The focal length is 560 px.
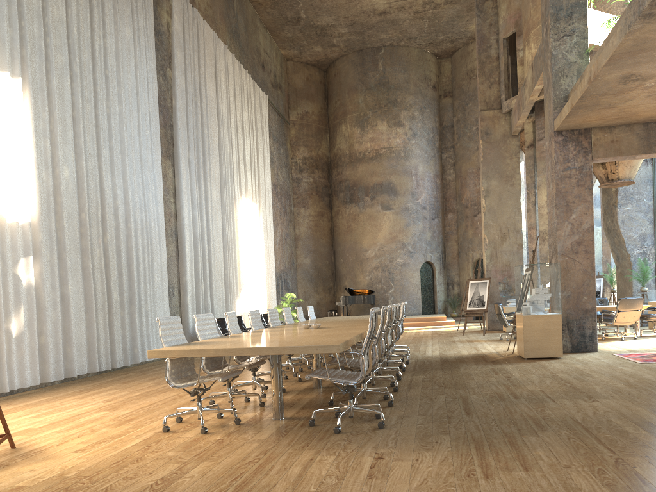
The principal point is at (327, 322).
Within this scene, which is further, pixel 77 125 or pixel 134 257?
pixel 134 257

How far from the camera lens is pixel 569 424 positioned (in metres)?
4.60

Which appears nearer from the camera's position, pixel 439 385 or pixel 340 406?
pixel 340 406

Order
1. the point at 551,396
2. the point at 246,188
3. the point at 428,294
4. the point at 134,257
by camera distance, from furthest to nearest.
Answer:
the point at 428,294 > the point at 246,188 > the point at 134,257 > the point at 551,396

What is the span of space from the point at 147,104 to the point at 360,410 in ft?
30.9

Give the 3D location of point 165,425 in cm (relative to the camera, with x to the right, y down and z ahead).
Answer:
(-153, 97, 529)

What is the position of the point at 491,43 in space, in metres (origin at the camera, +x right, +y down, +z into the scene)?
(4.81, -8.19, 16.53)

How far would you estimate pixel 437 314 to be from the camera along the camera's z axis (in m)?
23.5

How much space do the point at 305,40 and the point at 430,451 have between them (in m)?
22.2

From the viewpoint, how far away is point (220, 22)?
16.5m

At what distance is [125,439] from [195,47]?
486 inches

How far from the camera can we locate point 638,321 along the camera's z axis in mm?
12206

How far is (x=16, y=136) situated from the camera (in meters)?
7.91

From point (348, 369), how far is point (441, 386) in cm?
232

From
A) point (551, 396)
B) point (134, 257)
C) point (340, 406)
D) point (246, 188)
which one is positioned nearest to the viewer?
point (340, 406)

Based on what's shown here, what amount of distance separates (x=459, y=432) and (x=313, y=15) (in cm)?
2020

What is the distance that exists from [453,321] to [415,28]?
37.9ft

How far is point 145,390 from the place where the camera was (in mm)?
7669

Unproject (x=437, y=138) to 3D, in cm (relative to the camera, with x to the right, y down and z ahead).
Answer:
(476, -799, 2452)

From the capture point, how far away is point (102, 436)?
495 cm

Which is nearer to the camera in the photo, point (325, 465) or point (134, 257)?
point (325, 465)

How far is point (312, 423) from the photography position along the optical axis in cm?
496

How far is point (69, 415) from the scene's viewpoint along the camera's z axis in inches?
238
